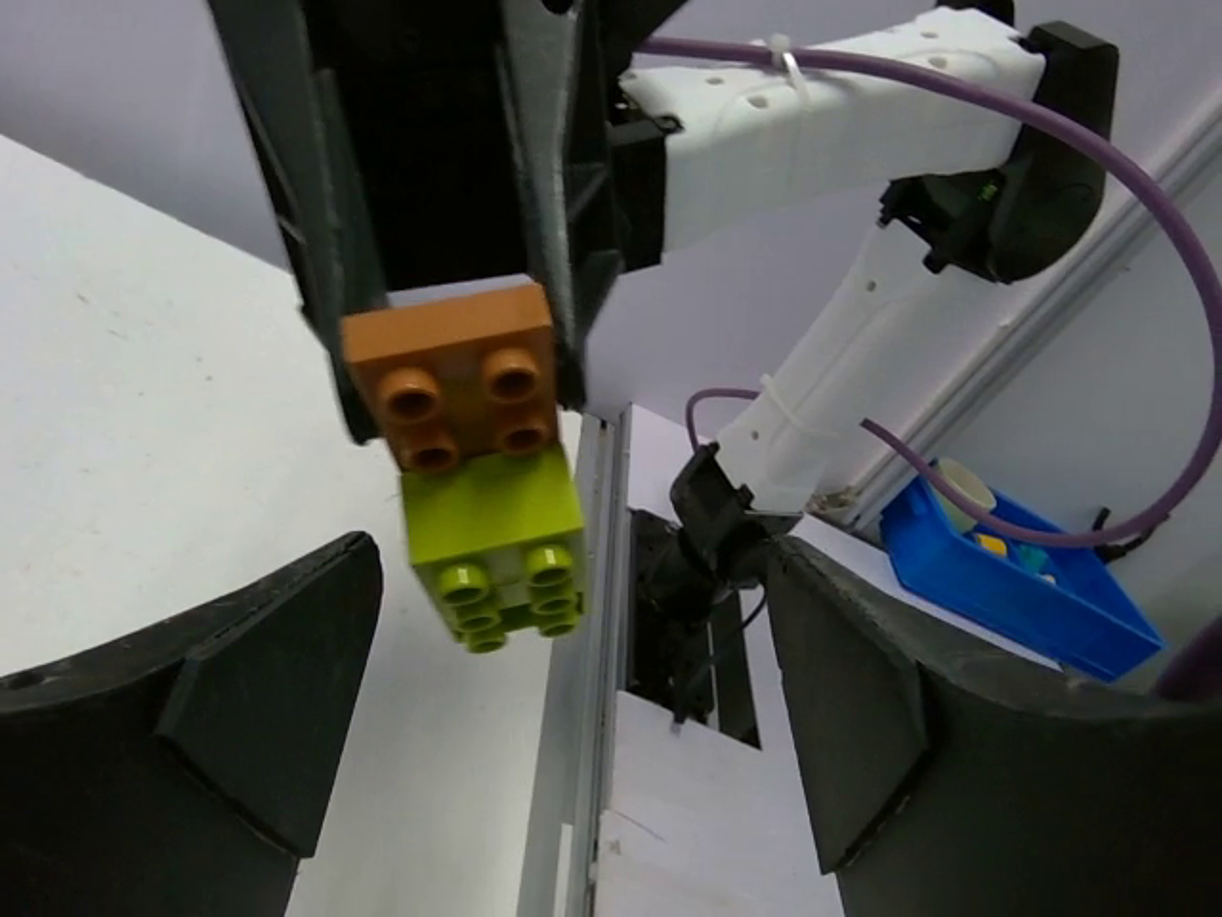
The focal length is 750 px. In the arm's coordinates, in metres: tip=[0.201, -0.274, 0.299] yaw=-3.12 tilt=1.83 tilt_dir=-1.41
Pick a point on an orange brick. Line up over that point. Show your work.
Orange brick: pixel (451, 373)
Where the gripper would land: (533, 604)
Gap right in the picture ≈ -0.035 m
Gap up in the picture ≈ -0.007 m, ignoring height (the point only appears above the landing spot because of the viewpoint)
Picture right, in the arm's axes = (cos(yaw), sin(yaw)) = (cos(-3.12), sin(-3.12)) = (-1.000, -0.022)
Picture up, in the arm's axes = (-sin(yaw), cos(yaw)) = (0.022, -1.000)
Move = gap right · picture right + gap up · picture up = -0.035 · (-1.000, -0.022) + (-0.007) · (0.022, -1.000) = (0.035, 0.008) m
Target = tip + move = (0.201, -0.274) + (0.035, 0.008) = (0.236, -0.266) m
Length of the move = √(0.035² + 0.008²) = 0.036 m
Lined up before the move (within 0.02 m)? 0.036 ≥ 0.02, so no
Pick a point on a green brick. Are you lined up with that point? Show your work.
Green brick: pixel (493, 524)
Where the gripper would land: (533, 604)
Gap right in the picture ≈ -0.018 m
Gap up in the picture ≈ -0.011 m, ignoring height (the point only appears above the landing spot because of the viewpoint)
Picture right, in the arm's axes = (cos(yaw), sin(yaw)) = (cos(-3.12), sin(-3.12)) = (-1.000, -0.022)
Picture up, in the arm's axes = (-sin(yaw), cos(yaw)) = (0.022, -1.000)
Move = gap right · picture right + gap up · picture up = -0.018 · (-1.000, -0.022) + (-0.011) · (0.022, -1.000) = (0.018, 0.011) m
Target = tip + move = (0.201, -0.274) + (0.018, 0.011) = (0.219, -0.263) m
Length of the move = √(0.018² + 0.011²) = 0.021 m
Lined up (within 0.02 m)? 0.021 ≥ 0.02, so no
